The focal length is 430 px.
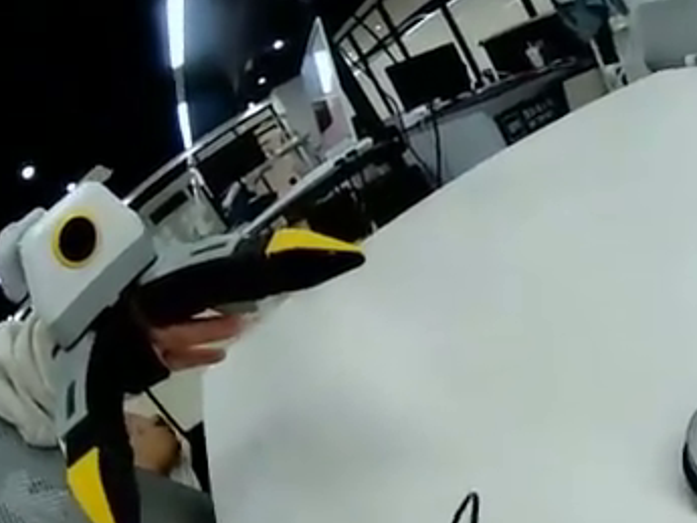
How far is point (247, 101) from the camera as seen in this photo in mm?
5541

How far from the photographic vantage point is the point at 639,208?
269 mm

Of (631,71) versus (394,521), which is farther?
(631,71)

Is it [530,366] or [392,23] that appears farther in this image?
[392,23]

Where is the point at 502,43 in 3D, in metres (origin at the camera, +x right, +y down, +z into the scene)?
(1.093, -1.835, 3.008)

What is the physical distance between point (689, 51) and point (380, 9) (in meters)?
3.95

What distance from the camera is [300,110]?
535.7 cm

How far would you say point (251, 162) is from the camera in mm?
3877

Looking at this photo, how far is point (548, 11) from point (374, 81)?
261.5cm

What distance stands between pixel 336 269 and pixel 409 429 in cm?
9.1

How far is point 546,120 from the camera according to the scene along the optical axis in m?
2.06

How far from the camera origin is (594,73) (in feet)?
6.61

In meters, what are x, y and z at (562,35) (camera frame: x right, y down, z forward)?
(1.135, -1.429, 2.075)

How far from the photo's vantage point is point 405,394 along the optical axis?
0.24m

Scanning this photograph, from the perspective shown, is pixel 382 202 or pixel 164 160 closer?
pixel 382 202

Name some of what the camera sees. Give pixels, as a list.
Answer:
- rubber ring [463, 515]

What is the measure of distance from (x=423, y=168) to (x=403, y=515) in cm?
257.0

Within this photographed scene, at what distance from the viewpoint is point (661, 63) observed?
5.427ft
